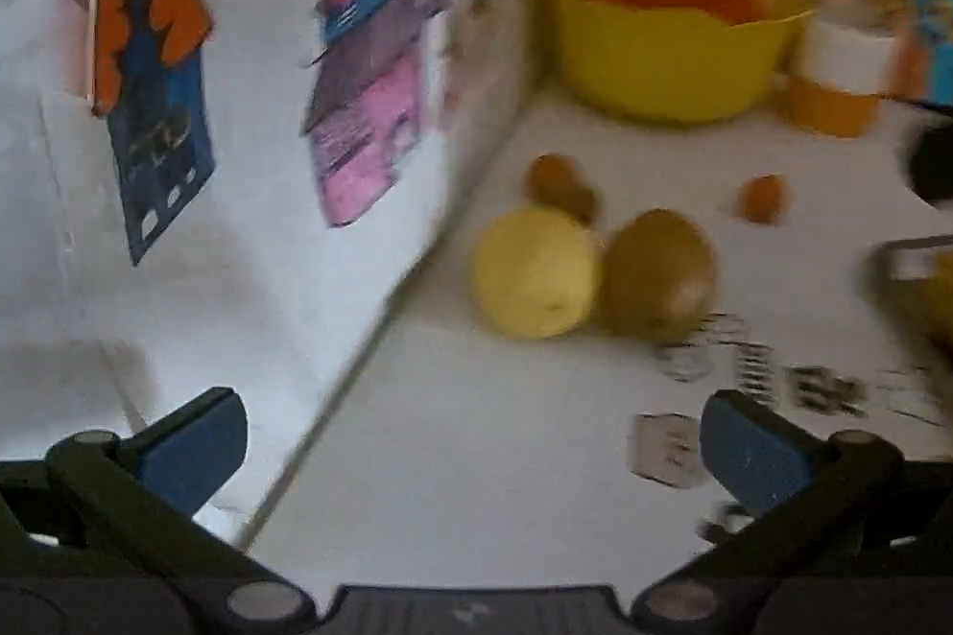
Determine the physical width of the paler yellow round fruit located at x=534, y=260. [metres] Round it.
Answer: 0.05
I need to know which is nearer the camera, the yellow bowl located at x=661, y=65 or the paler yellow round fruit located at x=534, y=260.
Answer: paler yellow round fruit
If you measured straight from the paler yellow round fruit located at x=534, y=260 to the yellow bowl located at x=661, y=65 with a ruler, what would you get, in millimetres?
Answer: 231
